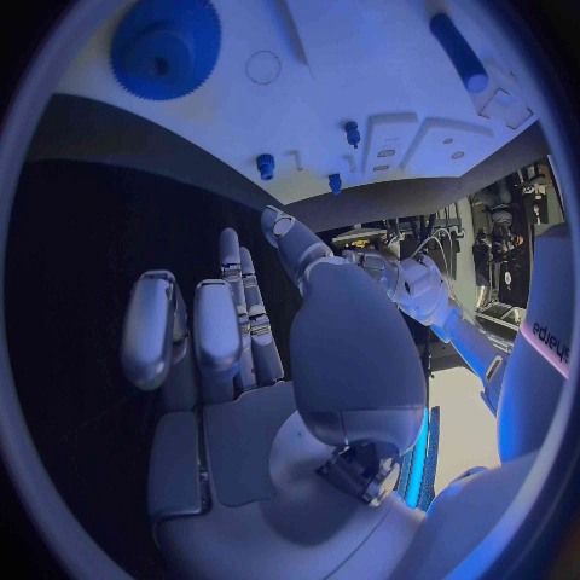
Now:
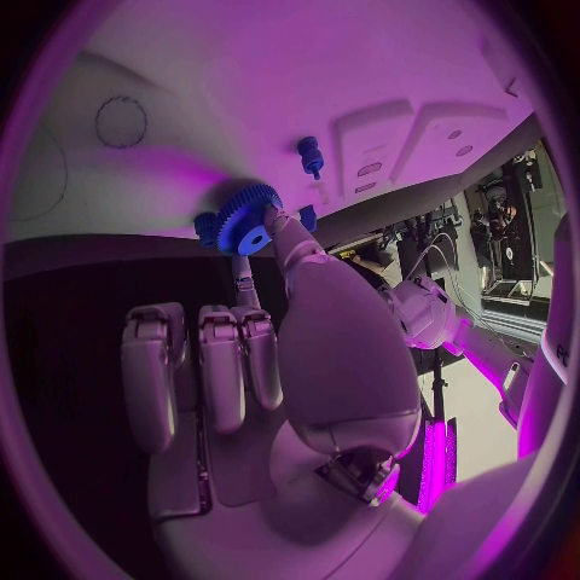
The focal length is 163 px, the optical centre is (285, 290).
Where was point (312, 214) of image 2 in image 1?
[339, 181]
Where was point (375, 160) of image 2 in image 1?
[391, 147]
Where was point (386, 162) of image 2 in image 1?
[398, 151]
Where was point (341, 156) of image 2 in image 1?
[369, 139]
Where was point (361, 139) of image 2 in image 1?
[384, 131]
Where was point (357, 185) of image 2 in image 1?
[375, 164]
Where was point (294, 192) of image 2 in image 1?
[331, 159]
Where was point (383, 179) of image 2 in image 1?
[395, 164]
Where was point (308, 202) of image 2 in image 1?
[337, 170]
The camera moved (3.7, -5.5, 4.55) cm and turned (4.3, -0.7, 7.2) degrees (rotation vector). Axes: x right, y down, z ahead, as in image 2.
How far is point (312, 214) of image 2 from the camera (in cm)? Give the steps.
In image 1: (339, 181)
Lens distortion: too large to triangulate
Depth by eye ~ 18.5 cm
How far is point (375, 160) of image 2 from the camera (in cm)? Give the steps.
In image 1: (391, 147)
Lens distortion: too large to triangulate
Depth by eye ~ 10.4 cm
